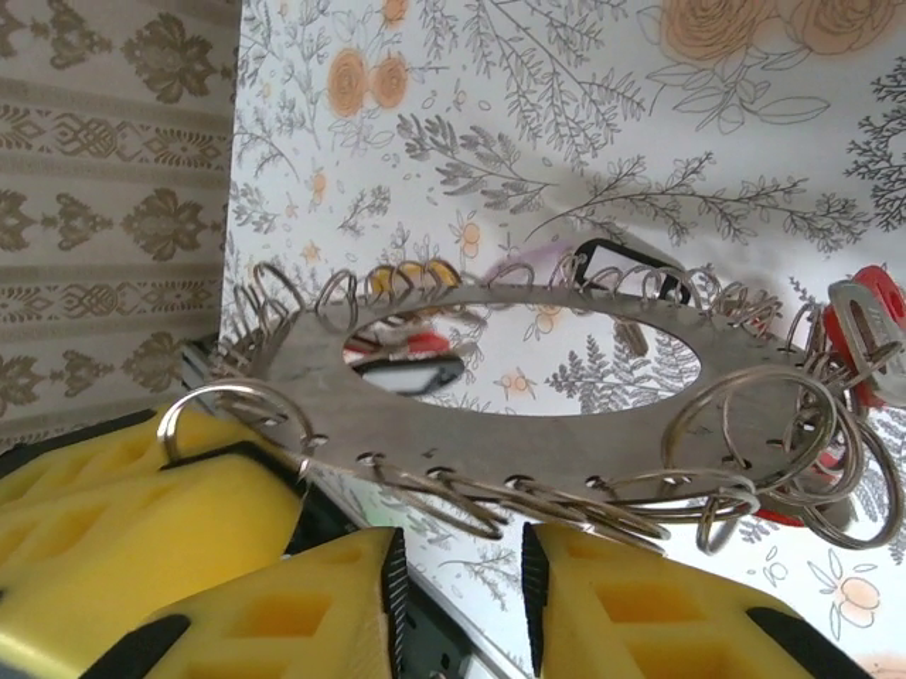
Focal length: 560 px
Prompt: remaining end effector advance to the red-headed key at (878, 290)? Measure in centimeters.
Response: 8.9 cm

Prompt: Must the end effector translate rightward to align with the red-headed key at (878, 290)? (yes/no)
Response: Yes

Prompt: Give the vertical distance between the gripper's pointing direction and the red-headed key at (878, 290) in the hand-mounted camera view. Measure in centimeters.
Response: Up 1.4 cm

